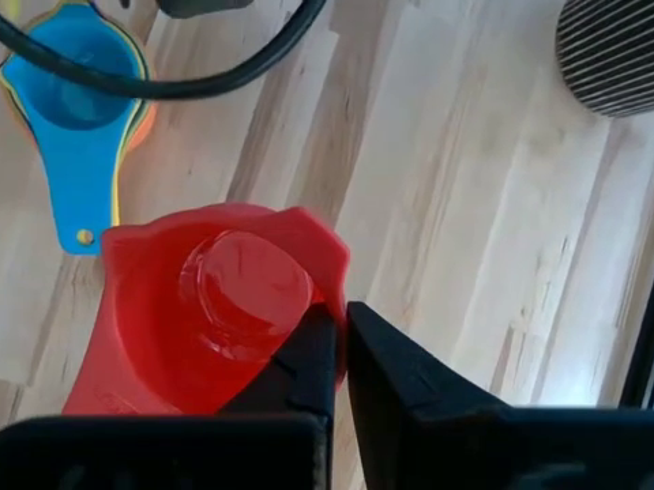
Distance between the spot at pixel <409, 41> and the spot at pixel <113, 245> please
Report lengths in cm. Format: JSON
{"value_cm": 33.3}
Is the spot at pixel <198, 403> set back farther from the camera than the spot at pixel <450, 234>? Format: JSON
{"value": false}
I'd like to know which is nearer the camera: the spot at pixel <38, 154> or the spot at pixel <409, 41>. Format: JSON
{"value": "spot at pixel <38, 154>"}
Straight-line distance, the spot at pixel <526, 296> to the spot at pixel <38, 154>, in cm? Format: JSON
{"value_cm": 40.8}
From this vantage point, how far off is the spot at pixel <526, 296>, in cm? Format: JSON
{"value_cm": 40.2}
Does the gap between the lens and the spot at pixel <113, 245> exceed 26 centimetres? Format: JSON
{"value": false}
